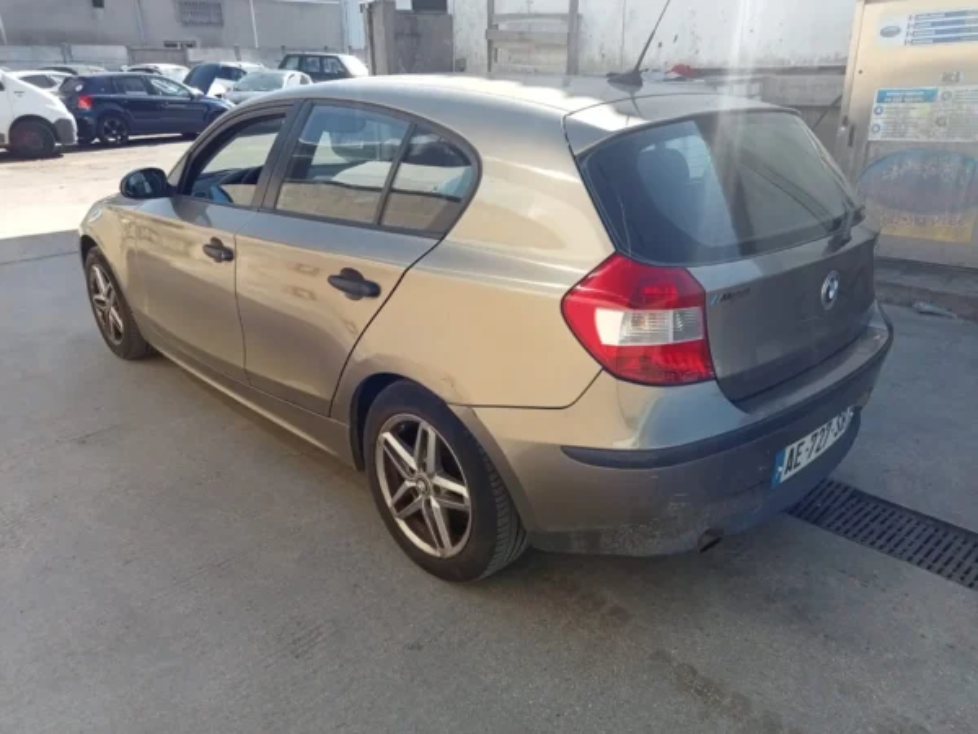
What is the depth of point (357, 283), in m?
2.34
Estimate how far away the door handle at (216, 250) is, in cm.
285.6
